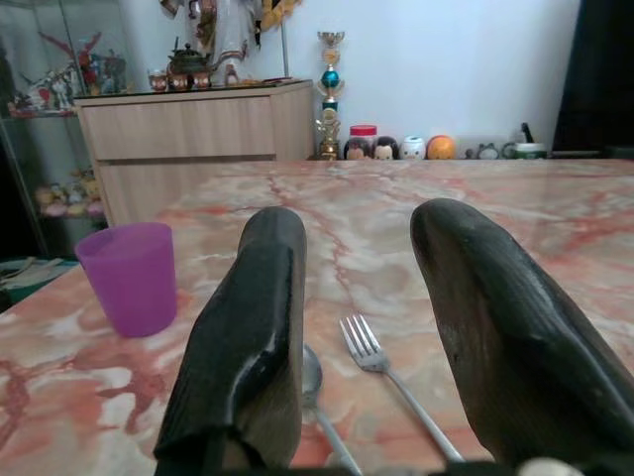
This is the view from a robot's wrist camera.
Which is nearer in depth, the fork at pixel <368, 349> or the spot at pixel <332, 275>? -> the fork at pixel <368, 349>
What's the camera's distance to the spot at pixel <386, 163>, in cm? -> 87.4 cm
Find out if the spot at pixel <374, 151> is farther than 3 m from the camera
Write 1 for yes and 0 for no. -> 0
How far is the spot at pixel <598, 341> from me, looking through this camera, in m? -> 0.063 m
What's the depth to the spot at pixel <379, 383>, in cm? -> 26.7 cm
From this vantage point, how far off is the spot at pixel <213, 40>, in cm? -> 126.8 cm
